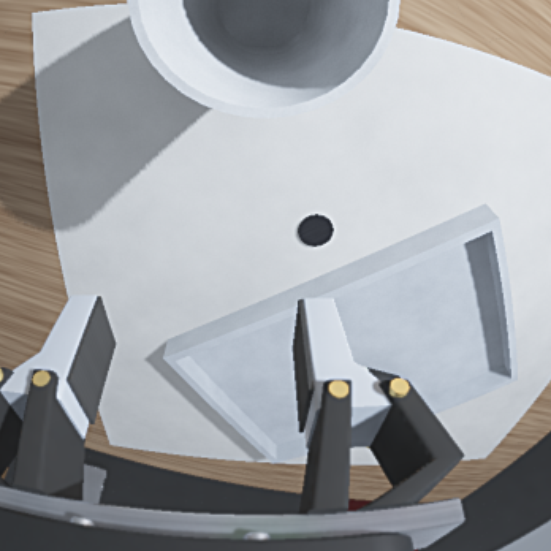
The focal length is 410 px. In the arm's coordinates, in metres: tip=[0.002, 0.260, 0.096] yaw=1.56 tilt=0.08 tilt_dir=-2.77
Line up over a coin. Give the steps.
Coin: at (315, 230)
Spot straight below the gripper: (230, 169)
Error right in the image: about 0.052 m
Error up in the image: about -0.037 m
Image right, in the arm's axes = (cos(yaw), sin(yaw)) = (cos(1.56), sin(1.56)) = (0.011, 1.000)
Image up, in the arm's axes = (-sin(yaw), cos(yaw)) = (-1.000, 0.011)
Move = error right * image right + error up * image up = 0.052 * (0.011, 1.000) + (-0.037) * (-1.000, 0.011) = (0.038, 0.052) m
Target = tip + move = (0.002, 0.260) + (0.038, 0.052) = (0.040, 0.312) m
Length of the move = sqrt(0.038^2 + 0.052^2) = 0.064 m
Already lined up (within 0.02 m)? 0.064 >= 0.02, so no
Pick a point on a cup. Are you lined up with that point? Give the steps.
Cup: at (263, 2)
Spot straight below the gripper: (230, 169)
Error right in the image: about 0.017 m
Error up in the image: about 0.095 m
Image right, in the arm's axes = (cos(yaw), sin(yaw)) = (cos(1.56), sin(1.56)) = (0.011, 1.000)
Image up, in the arm's axes = (-sin(yaw), cos(yaw)) = (-1.000, 0.011)
Move = error right * image right + error up * image up = 0.017 * (0.011, 1.000) + 0.095 * (-1.000, 0.011) = (-0.095, 0.018) m
Target = tip + move = (0.002, 0.260) + (-0.095, 0.018) = (-0.093, 0.278) m
Length of the move = sqrt((-0.095)^2 + 0.018^2) = 0.097 m
Lined up (within 0.02 m)? 0.097 >= 0.02, so no
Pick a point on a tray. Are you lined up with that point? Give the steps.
Tray: at (385, 325)
Spot straight below the gripper: (230, 169)
Error right in the image: about 0.115 m
Error up in the image: about -0.115 m
Image right, in the arm's axes = (cos(yaw), sin(yaw)) = (cos(1.56), sin(1.56)) = (0.011, 1.000)
Image up, in the arm's axes = (-sin(yaw), cos(yaw)) = (-1.000, 0.011)
Move = error right * image right + error up * image up = 0.115 * (0.011, 1.000) + (-0.115) * (-1.000, 0.011) = (0.116, 0.114) m
Target = tip + move = (0.002, 0.260) + (0.116, 0.114) = (0.118, 0.374) m
Length of the move = sqrt(0.116^2 + 0.114^2) = 0.163 m
Lined up (within 0.02 m)? 0.163 >= 0.02, so no
